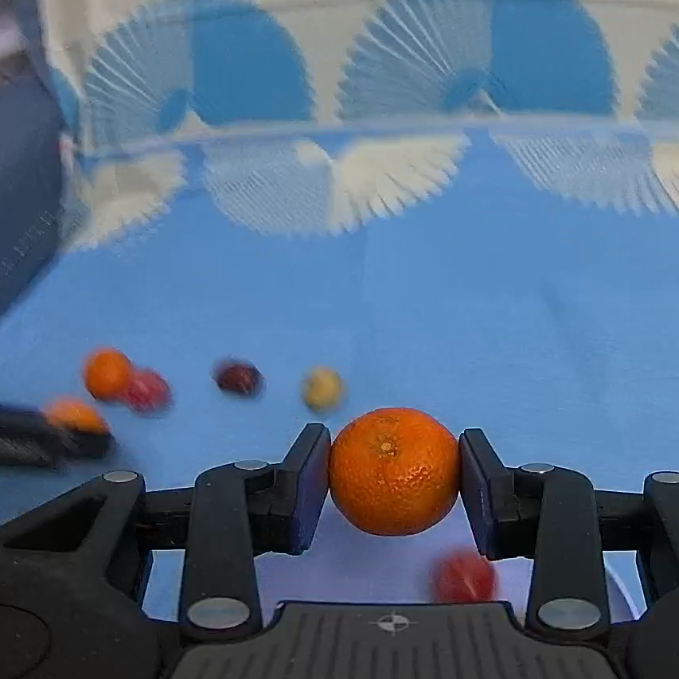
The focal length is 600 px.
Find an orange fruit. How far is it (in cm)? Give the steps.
Location: (393, 462)
Edges: (394, 408), (394, 535)
Span in the image = 535 - 408 = 127 px
Physical span ≈ 3.0 cm
Distance from the camera = focal length × physical span / span in the image = 600 × 3.0 / 127 = 14.2 cm
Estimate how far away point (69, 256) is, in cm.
55.0
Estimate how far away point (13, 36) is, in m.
0.580
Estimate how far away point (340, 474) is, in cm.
13.5
